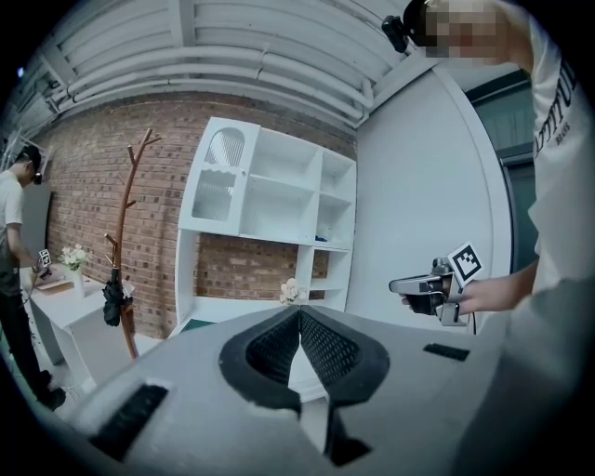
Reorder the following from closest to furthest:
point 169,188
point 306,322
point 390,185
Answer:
1. point 306,322
2. point 169,188
3. point 390,185

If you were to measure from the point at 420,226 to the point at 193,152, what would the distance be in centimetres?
170.3

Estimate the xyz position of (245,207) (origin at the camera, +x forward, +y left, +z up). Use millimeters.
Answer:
(893, 344, 198)

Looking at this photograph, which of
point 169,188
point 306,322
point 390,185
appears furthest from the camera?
point 390,185

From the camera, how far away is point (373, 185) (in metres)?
1.171

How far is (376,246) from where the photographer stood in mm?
1093

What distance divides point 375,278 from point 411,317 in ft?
1.352

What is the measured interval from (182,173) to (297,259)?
1.091 metres

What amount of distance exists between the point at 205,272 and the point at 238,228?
1.663ft

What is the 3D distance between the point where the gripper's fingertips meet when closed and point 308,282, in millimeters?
718

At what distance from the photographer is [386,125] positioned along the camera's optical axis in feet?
3.287

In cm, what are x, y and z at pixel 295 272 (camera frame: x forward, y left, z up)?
(108.9, 2.0, -28.0)

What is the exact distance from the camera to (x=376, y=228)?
3.621ft

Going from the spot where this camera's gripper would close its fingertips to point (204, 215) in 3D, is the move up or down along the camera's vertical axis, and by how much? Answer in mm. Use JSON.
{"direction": "up", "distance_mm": 160}

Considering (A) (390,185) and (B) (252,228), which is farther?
(A) (390,185)

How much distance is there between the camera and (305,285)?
799 mm

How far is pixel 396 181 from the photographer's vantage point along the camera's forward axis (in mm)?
947

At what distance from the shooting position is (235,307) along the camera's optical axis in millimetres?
844

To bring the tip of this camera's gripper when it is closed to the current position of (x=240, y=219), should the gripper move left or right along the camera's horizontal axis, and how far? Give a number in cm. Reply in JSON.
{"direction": "left", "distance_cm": 28.6}

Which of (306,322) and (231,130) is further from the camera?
(231,130)

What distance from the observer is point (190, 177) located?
56.1 centimetres

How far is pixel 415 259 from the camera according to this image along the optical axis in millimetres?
772

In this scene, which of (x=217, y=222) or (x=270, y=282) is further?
(x=270, y=282)

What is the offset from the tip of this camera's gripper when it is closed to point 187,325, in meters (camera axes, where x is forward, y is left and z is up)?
(0.369, 0.510, -0.350)

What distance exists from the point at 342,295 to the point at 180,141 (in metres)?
1.669

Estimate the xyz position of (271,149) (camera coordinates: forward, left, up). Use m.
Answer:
(0.878, 0.186, 0.617)

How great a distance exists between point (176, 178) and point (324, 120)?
1.496 metres
